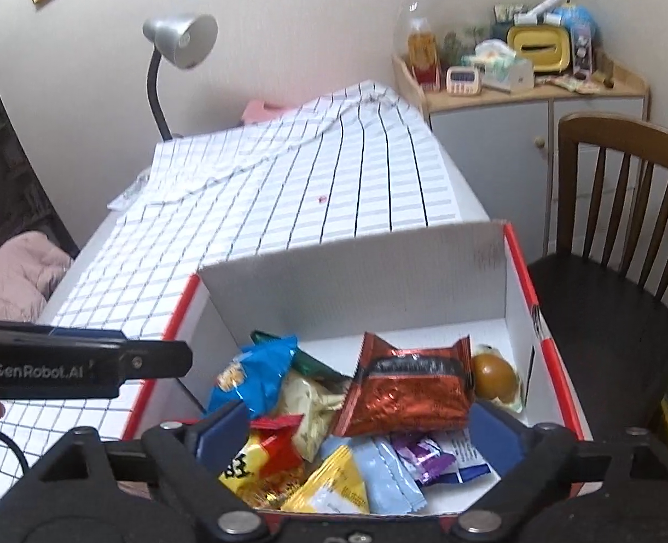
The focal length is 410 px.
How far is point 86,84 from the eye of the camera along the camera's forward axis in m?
1.018

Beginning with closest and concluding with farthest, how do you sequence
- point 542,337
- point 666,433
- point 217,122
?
point 542,337 < point 666,433 < point 217,122

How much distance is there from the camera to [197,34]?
2.498ft

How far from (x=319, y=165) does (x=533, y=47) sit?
0.659m

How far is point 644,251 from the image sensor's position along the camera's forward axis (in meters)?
0.709

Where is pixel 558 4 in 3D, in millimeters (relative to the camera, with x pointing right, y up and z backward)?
(603, 777, -836)

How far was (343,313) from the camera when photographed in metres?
0.382

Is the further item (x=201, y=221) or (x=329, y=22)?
(x=329, y=22)

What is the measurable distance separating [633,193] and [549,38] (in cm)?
45.8

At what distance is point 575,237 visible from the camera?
0.878 meters

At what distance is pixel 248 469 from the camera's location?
0.240 meters

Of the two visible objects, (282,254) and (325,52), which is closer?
(282,254)

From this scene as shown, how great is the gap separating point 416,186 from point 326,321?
0.303 metres

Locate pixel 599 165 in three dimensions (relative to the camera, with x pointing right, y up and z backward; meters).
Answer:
(0.539, 0.234, -0.691)

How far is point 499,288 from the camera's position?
34.2cm

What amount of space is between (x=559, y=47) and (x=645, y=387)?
2.765 feet

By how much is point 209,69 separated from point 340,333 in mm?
992

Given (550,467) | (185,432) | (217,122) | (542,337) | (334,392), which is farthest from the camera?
(217,122)

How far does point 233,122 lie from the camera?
1.150 metres

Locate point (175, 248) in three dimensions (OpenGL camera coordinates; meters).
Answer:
(-0.269, 0.042, -0.657)

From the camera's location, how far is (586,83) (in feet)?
2.600

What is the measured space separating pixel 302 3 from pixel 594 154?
0.829 m

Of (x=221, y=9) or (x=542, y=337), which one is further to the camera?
(x=221, y=9)
